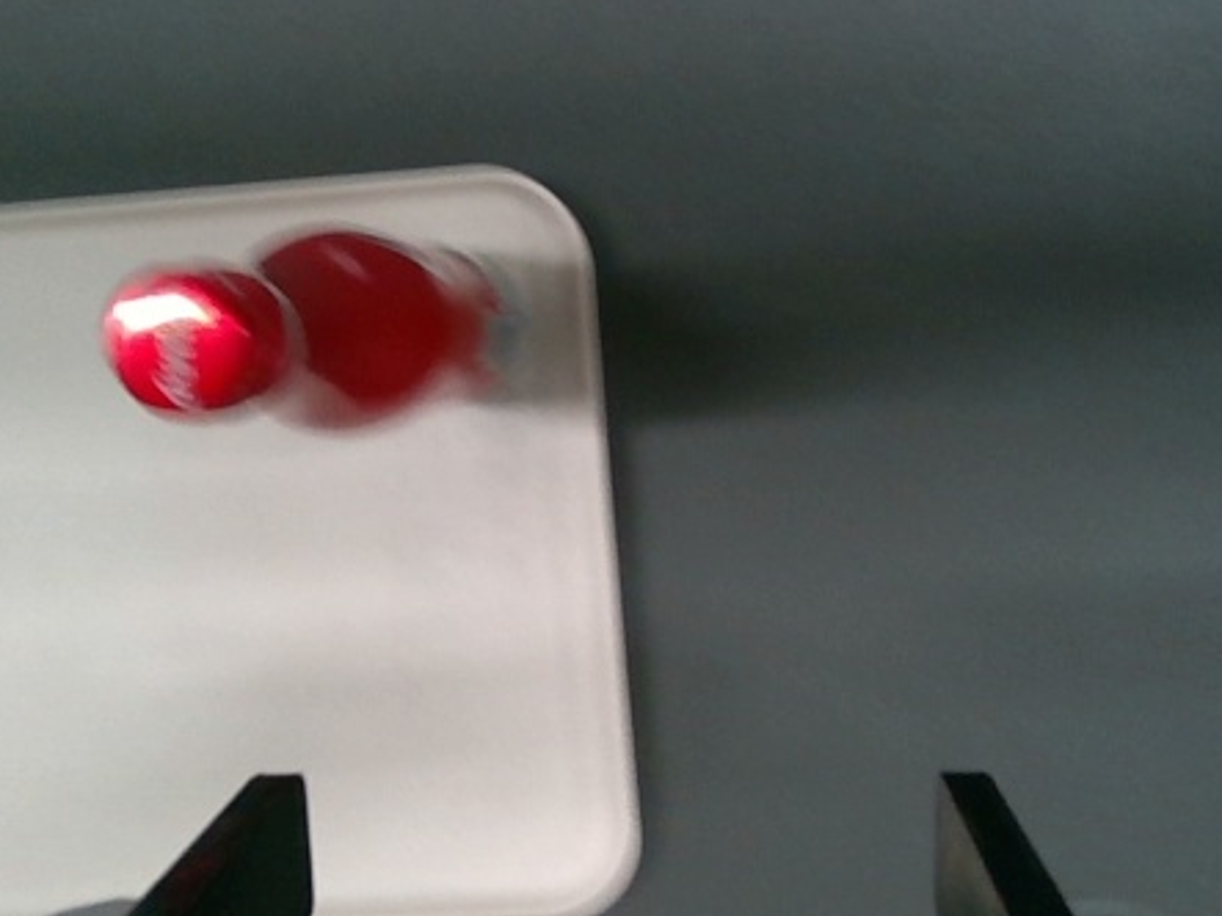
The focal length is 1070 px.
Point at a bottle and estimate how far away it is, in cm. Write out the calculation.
Location: (348, 329)
Edge pixels: (285, 243), (325, 426)
Size in the image = sqrt((325 - 285)^2 + (426 - 243)^2) = 187 px
Actual size ≈ 4.1 cm
Distance from the camera = focal length * actual size / size in the image = 1070 * 4.1 / 187 = 23.5 cm
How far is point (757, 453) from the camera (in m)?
0.369
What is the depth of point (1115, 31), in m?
0.350
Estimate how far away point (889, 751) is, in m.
0.379
